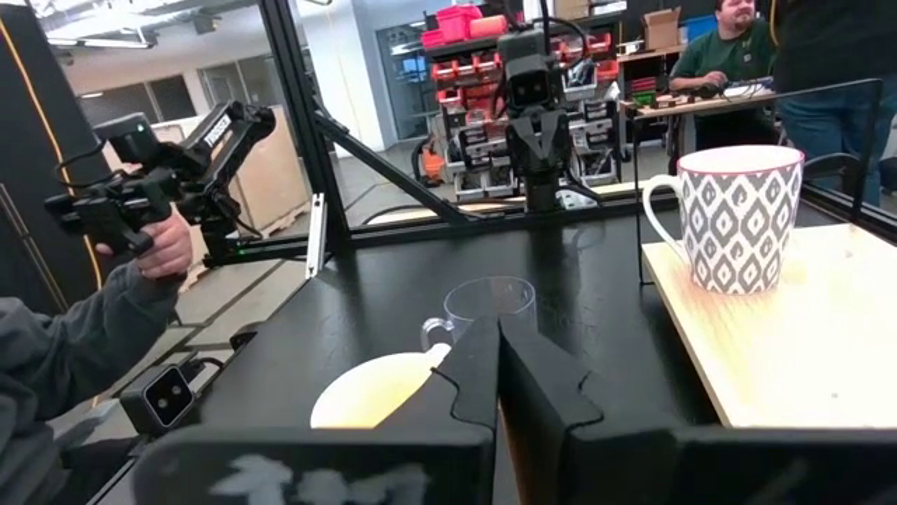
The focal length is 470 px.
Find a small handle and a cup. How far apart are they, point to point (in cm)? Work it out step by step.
Small handle: pixel (659, 181), depth ≈ 35.2 cm
Cup: pixel (736, 184), depth ≈ 29.6 cm
Difference across the image ≈ 2.7 cm
Depth difference = 35.2 − 29.6 = 5.6 cm
Total distance = √(difference across the image² + depth difference²) = √(2.7² + 5.6²) = 6.2 cm
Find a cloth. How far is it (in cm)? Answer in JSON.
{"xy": [70, 351], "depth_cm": 63.6}
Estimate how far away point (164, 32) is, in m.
3.10
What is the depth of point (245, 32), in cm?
318.3
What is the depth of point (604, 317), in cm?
42.0
